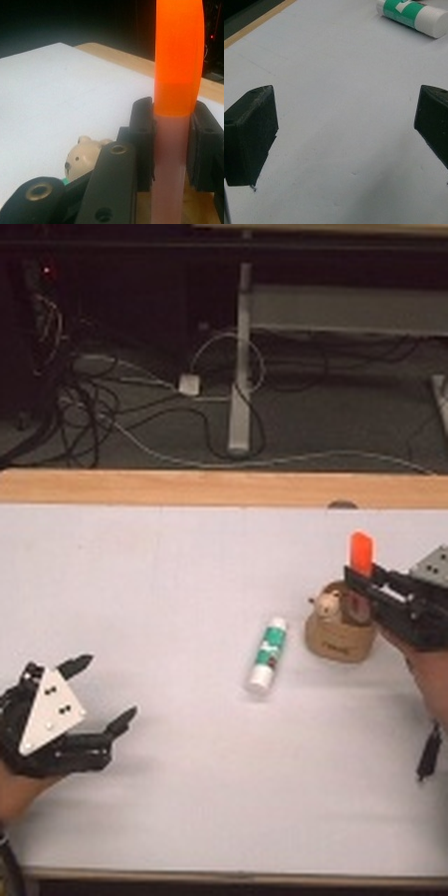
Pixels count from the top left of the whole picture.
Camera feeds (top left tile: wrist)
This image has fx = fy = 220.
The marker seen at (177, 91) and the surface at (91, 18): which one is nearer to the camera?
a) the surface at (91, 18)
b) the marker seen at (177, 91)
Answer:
b) the marker seen at (177, 91)
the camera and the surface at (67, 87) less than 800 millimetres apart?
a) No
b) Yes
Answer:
b) Yes
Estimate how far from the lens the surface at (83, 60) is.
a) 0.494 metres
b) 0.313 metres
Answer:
a) 0.494 metres
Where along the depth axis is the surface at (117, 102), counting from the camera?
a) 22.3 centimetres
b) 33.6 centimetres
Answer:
b) 33.6 centimetres
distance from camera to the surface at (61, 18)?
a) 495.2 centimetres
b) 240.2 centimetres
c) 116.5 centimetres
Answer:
c) 116.5 centimetres
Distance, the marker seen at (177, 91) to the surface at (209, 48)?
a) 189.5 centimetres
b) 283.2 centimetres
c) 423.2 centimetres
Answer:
a) 189.5 centimetres
